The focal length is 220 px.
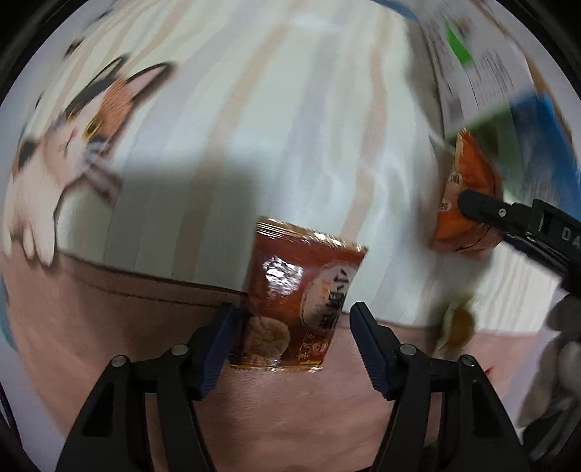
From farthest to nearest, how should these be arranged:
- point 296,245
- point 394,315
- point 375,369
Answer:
point 394,315 → point 296,245 → point 375,369

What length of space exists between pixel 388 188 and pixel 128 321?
0.174 meters

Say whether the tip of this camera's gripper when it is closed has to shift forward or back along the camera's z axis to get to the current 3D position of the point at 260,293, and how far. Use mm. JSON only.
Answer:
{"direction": "back", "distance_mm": 27}

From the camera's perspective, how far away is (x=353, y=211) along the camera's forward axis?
12.4cm

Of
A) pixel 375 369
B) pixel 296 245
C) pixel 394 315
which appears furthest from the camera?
pixel 394 315

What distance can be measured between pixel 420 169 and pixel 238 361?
6.76 inches

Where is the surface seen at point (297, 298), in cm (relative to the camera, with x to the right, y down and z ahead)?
(0.2, 2.5, 10.6)

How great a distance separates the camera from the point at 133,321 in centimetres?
9.3

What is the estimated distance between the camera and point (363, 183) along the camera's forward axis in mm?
124

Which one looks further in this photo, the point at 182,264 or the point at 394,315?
the point at 394,315

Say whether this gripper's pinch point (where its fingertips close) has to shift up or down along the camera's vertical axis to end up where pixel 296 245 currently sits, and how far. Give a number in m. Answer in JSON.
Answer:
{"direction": "up", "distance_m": 0.035}

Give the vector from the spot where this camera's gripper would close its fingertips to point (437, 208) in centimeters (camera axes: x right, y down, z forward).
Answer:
(10.8, -6.2, 0.9)

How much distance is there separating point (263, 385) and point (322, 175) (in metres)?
0.127

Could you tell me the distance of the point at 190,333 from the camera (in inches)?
4.01

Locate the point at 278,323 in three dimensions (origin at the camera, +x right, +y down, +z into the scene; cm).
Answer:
(-0.7, 3.9, 10.7)

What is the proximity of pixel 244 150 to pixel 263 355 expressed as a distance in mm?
106

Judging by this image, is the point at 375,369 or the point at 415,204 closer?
the point at 375,369

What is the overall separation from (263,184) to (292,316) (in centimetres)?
6.6

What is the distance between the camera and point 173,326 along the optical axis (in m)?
0.099

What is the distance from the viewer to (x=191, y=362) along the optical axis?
68mm

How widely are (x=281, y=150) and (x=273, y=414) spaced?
164 millimetres

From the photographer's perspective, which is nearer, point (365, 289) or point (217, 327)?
point (217, 327)

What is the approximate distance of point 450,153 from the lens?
0.142 metres

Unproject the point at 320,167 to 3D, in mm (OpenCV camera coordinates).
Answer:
(15, -41, 113)

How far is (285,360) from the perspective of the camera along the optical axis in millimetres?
113

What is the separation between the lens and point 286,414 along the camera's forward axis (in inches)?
4.86

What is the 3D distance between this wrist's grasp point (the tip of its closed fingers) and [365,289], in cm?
4.6
